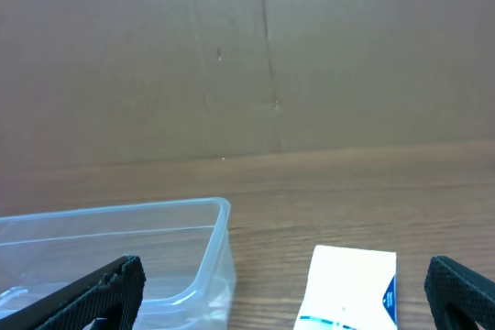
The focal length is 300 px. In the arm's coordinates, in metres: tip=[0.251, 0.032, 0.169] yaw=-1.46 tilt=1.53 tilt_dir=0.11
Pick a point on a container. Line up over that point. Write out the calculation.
Container: at (49, 247)
Going straight down, the gripper lands: below the image
Error right in the image ≈ -0.326 m
Error up in the image ≈ 0.223 m
Image right, in the arm's axes = (cos(yaw), sin(yaw)) = (cos(-1.46), sin(-1.46)) = (0.111, -0.994)
Image up, in the arm's axes = (-sin(yaw), cos(yaw)) = (0.994, 0.111)
Move = error right · image right + error up · image up = -0.326 · (0.111, -0.994) + 0.223 · (0.994, 0.111) = (0.185, 0.349) m
Goal = tip + move = (0.251, 0.032) + (0.185, 0.349) = (0.436, 0.381) m
Distance to move = √(0.185² + 0.349²) = 0.395 m
Lined up before moving (within 0.02 m)? 0.395 ≥ 0.02, so no
